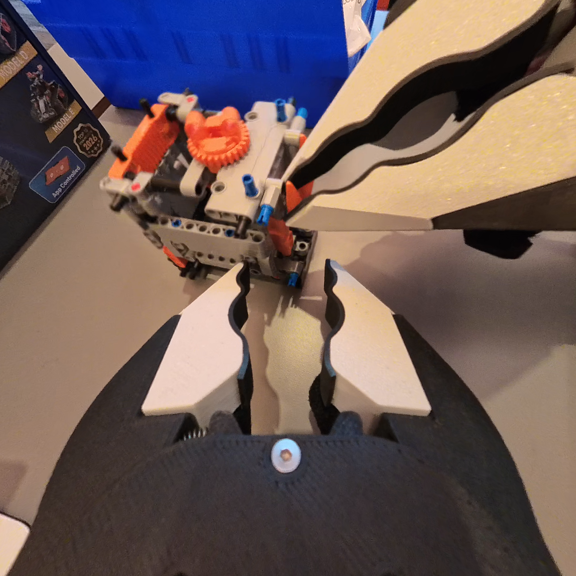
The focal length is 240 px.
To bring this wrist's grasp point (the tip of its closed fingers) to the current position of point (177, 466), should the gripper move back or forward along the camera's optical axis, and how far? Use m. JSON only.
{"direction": "back", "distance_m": 0.104}

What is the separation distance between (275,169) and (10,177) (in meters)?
0.247

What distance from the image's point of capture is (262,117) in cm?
12.4

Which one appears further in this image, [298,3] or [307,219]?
[298,3]

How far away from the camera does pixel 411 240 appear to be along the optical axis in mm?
200

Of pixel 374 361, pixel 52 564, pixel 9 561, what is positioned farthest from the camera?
pixel 9 561

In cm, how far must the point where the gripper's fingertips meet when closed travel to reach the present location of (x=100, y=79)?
31.2

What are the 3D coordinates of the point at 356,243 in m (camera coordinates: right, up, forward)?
(0.058, 0.037, 0.203)

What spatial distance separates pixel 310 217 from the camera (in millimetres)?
104

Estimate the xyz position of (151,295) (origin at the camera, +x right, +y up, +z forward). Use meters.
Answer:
(-0.114, -0.007, 0.201)

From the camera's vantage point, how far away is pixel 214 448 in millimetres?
50

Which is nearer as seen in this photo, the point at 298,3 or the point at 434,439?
the point at 434,439

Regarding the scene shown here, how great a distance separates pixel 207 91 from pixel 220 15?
70 mm

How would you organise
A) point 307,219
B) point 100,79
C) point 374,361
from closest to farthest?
point 374,361, point 307,219, point 100,79

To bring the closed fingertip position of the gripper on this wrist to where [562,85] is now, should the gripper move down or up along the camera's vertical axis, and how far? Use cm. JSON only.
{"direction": "up", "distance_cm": 3.1}

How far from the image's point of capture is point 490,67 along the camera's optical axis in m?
0.070

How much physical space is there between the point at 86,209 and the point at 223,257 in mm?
193

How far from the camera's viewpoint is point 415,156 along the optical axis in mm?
76

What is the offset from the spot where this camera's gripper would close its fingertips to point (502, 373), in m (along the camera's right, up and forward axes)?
(0.142, -0.072, 0.008)

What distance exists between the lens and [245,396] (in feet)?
0.250

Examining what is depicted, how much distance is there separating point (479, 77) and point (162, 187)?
0.412 ft

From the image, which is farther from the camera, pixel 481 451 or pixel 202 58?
pixel 202 58

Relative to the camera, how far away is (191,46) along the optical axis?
0.675 ft

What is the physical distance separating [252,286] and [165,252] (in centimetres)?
6.7

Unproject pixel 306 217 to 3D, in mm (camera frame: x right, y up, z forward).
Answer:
(8, 31, 105)

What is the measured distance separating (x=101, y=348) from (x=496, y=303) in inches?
11.76

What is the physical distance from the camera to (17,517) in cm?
15.3
